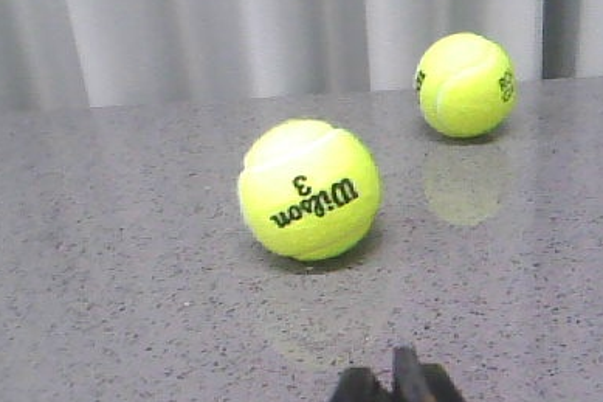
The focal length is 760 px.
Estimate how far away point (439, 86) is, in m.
0.482
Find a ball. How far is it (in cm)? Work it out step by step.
Position in the image: (310, 180)
Edge pixels: (242, 172), (376, 208)
Size in the image = √((376 - 242)² + (208 - 172)²) = 139 px
Physical size ≈ 6.5 cm
Depth = focal length · physical size / size in the image = 760 · 6.5 / 139 = 35.5 cm
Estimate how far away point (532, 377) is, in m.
0.286
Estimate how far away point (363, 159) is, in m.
0.357
